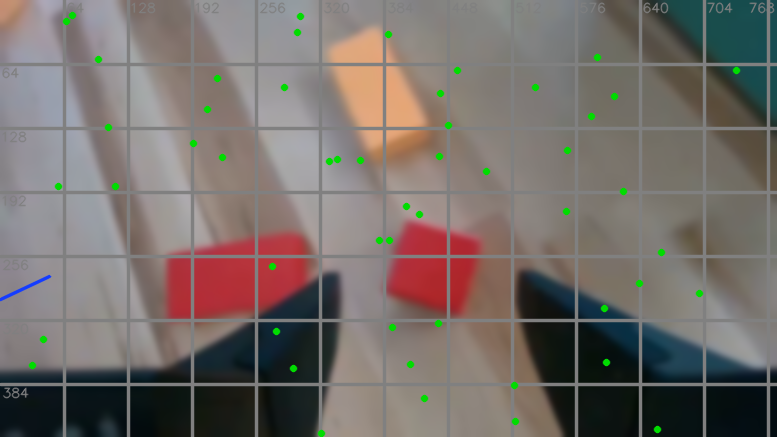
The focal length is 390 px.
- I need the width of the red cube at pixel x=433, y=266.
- Looks like 3.0 centimeters.
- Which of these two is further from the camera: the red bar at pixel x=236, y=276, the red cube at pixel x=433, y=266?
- My answer is the red bar.
